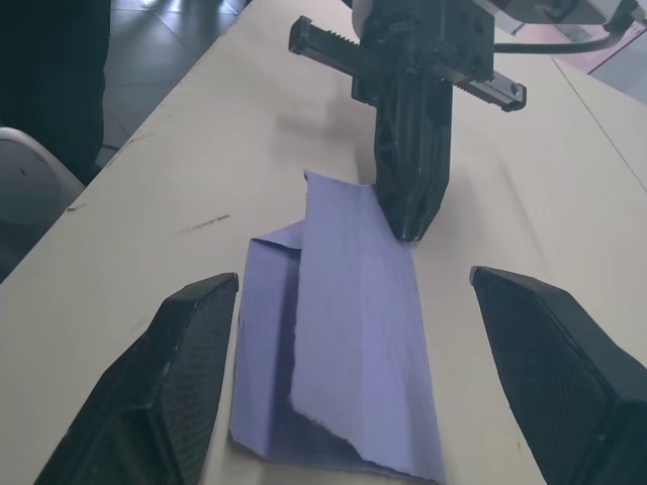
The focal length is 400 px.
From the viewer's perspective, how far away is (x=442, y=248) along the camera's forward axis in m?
0.179

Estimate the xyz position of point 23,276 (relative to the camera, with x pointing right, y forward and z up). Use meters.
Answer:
(-0.081, 0.106, -0.010)

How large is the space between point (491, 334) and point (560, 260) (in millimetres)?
147

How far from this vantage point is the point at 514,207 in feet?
0.745

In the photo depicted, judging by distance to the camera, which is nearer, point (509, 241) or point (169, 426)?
point (169, 426)

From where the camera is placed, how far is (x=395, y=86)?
16.0 centimetres

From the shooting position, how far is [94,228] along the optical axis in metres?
0.123

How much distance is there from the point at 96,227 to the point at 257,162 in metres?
0.069

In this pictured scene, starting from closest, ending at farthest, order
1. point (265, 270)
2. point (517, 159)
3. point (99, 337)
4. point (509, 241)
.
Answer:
point (99, 337) < point (265, 270) < point (509, 241) < point (517, 159)

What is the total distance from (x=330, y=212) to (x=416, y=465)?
0.300 ft

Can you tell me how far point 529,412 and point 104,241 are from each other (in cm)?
12.1

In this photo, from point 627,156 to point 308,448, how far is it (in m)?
0.413

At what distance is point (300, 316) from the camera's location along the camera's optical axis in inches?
4.91

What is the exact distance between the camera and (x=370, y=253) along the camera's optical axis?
0.154 meters

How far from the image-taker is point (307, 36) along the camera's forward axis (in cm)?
14.9

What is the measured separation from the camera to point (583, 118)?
1.275ft

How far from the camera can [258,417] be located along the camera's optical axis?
10.6cm

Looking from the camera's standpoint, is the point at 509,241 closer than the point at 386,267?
No

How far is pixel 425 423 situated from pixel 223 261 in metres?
0.082

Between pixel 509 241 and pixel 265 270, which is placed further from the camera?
pixel 509 241

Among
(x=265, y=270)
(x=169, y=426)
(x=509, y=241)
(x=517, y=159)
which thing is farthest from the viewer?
(x=517, y=159)

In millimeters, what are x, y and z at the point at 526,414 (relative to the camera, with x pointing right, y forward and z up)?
(40, 77, -34)

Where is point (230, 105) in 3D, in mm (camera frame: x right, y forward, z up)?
(-44, 186, 64)
